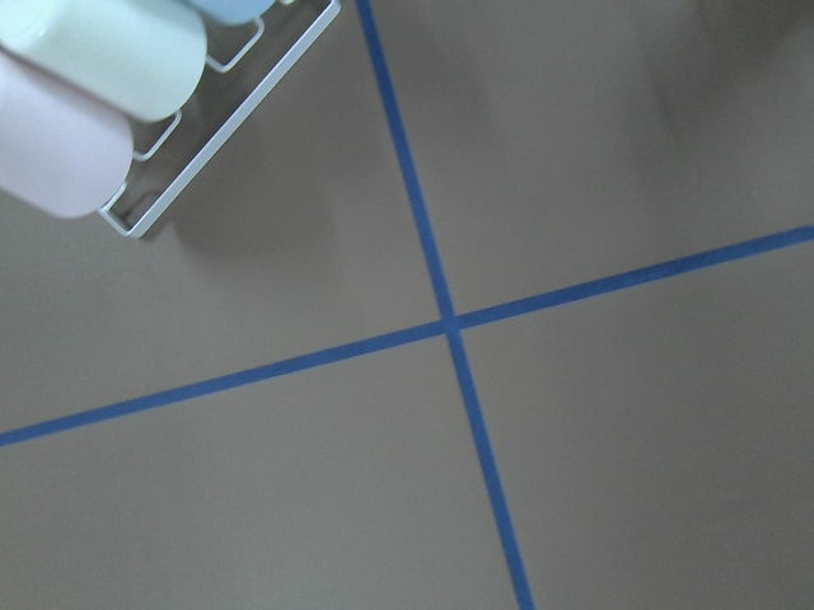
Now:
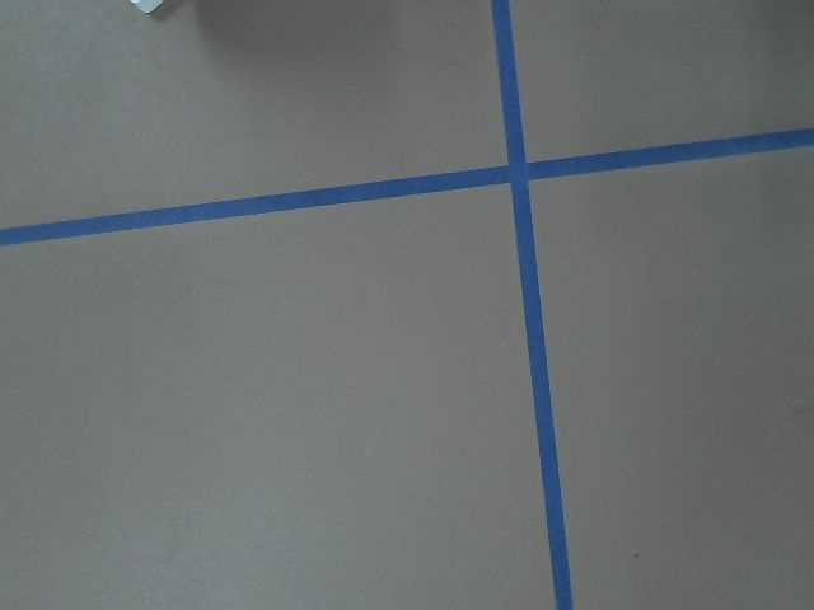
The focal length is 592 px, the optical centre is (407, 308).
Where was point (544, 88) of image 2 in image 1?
[462, 252]
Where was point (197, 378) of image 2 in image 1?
[207, 530]
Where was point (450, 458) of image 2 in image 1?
[428, 579]
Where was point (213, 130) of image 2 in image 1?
[199, 322]
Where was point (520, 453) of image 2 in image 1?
[489, 568]
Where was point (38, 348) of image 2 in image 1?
[78, 518]
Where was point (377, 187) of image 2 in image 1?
[335, 351]
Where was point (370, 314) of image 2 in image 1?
[343, 459]
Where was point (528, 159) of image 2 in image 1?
[457, 313]
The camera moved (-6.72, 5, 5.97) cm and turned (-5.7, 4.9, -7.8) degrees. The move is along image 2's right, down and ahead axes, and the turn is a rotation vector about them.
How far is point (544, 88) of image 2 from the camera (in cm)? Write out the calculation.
Same point in image 1: (462, 252)
Lens distortion: small
Without the rotation = (462, 252) rotated by (5.7, -4.9, 7.8) degrees = (423, 197)
Shift in x = 423 - 544 = -121 px
Pixels from centre = 423 - 407 = 16 px
Depth = (focal length × move right - pixels from centre × move ahead) / shift = (592 × (-6.72) - 16 × 5.97) / (-121) = (-3978.24 - 95.52) / (-121) = -4073.76 / (-121) = 33.7 cm
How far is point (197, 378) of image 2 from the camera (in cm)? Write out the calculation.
Same point in image 1: (207, 530)
Lens distortion: small
Without the rotation = (207, 530) rotated by (5.7, -4.9, 7.8) degrees = (131, 439)
Shift in x = 131 - 197 = -66 px
Pixels from centre = 131 - 407 = -276 px
Depth = (focal length × move right - pixels from centre × move ahead) / shift = (592 × (-6.72) - (-276) × 5.97) / (-66) = (-3978.24 - (-1647.72)) / (-66) = -2330.52 / (-66) = 35.3 cm
